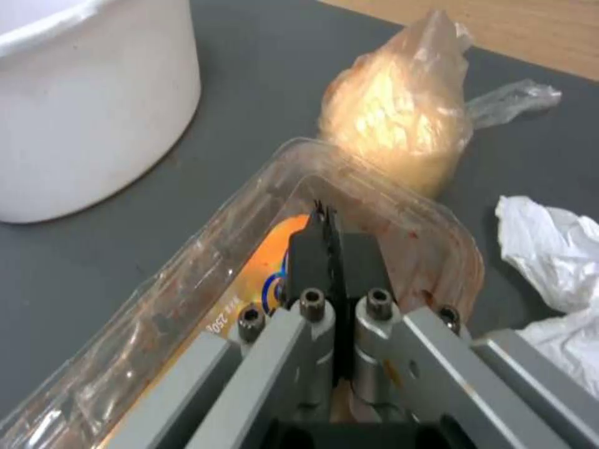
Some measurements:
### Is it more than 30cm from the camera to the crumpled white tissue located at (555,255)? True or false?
False.

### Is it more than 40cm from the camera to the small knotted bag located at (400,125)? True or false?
False.

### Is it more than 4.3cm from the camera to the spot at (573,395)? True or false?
True.

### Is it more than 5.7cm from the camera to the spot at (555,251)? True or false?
True.

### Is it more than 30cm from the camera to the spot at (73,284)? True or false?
False.

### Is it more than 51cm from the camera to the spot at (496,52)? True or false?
False.

